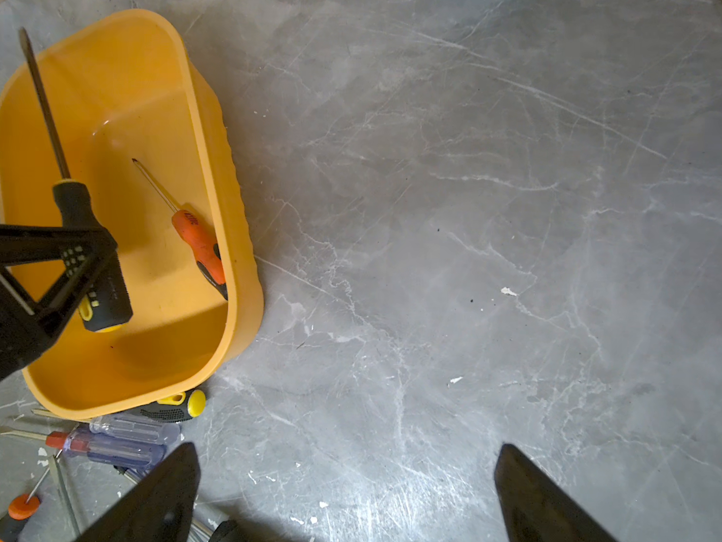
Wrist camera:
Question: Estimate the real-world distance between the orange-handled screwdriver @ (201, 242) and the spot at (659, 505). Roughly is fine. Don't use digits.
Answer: three hundred forty-eight millimetres

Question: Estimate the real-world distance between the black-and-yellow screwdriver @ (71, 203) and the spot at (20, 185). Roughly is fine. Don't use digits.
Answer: seventy-five millimetres

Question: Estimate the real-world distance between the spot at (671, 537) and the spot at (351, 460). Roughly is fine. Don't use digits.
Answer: two hundred one millimetres

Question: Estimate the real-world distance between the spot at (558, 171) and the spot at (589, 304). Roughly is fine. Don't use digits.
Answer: eighty-seven millimetres

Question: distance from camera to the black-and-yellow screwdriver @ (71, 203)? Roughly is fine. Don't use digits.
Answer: two hundred four millimetres

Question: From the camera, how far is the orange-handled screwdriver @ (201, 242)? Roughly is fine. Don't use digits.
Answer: two hundred forty-five millimetres

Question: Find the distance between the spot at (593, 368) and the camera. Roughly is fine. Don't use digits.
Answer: two hundred twenty-nine millimetres

